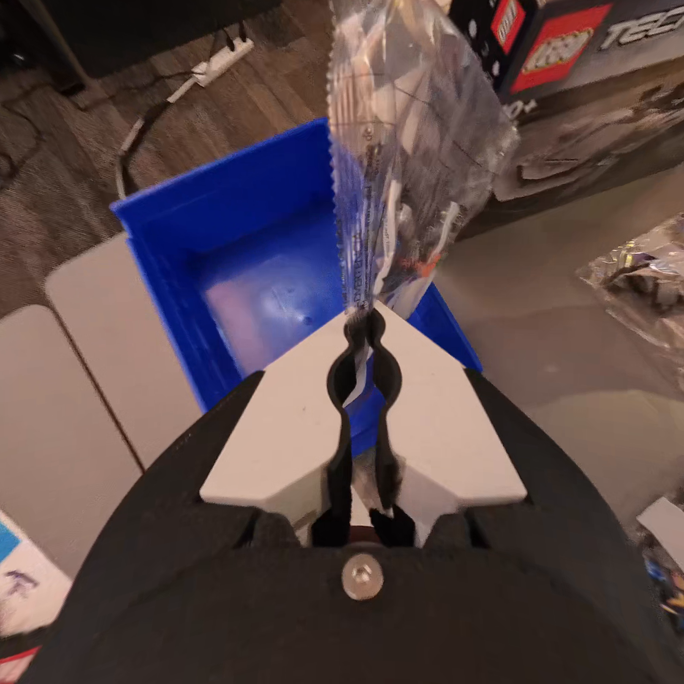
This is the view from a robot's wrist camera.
Which is the far one, the spot at pixel column 400, row 341 or the spot at pixel column 86, row 206?
A: the spot at pixel column 86, row 206
B: the spot at pixel column 400, row 341
=> A: the spot at pixel column 86, row 206
Which is the far one, the spot at pixel column 66, row 420 or the spot at pixel column 377, row 212?
A: the spot at pixel column 66, row 420
B: the spot at pixel column 377, row 212
=> A: the spot at pixel column 66, row 420
Which is the far one, the spot at pixel column 510, row 439 or the spot at pixel column 130, row 97?
A: the spot at pixel column 130, row 97
B: the spot at pixel column 510, row 439
=> A: the spot at pixel column 130, row 97
